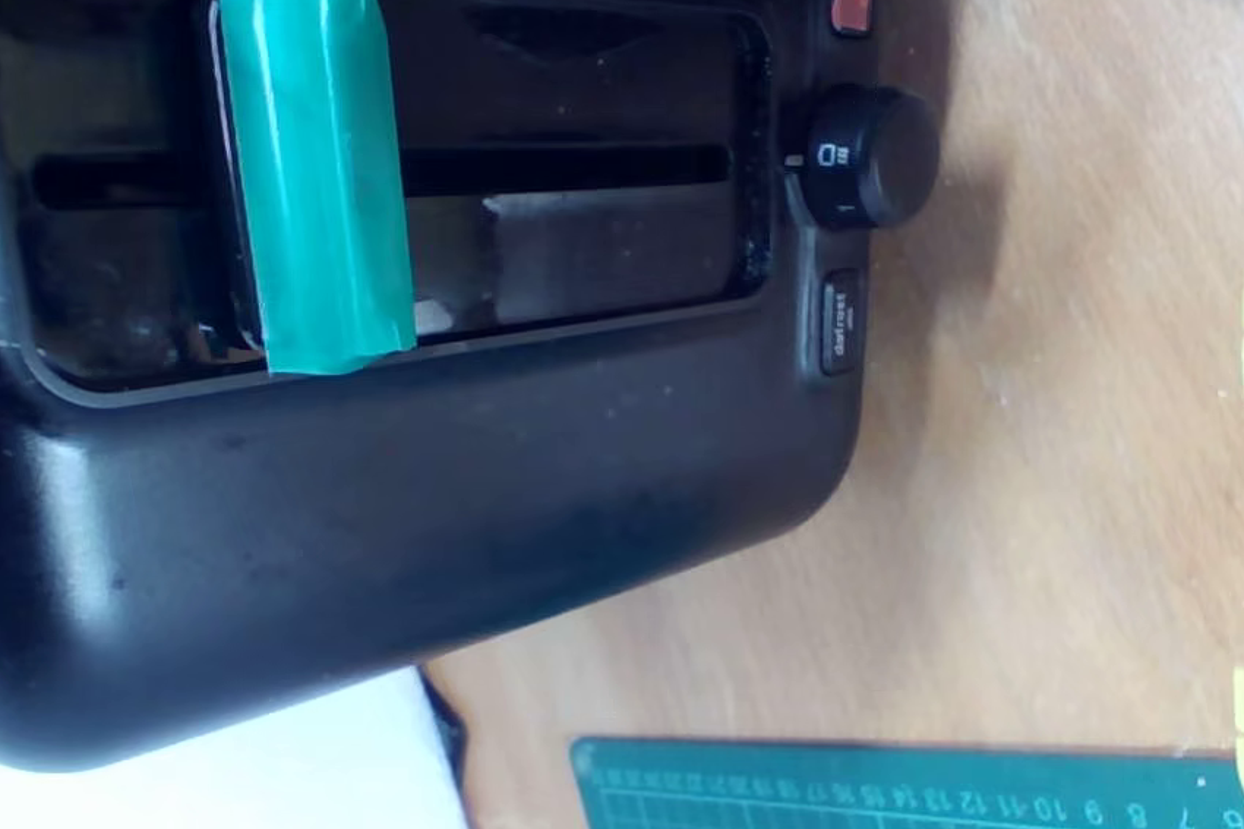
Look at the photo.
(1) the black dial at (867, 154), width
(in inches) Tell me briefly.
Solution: In reality, the black dial at (867, 154) is 1.4 in wide.
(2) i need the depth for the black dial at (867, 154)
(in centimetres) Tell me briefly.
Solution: The camera is separated from the black dial at (867, 154) by 26.8 cm.
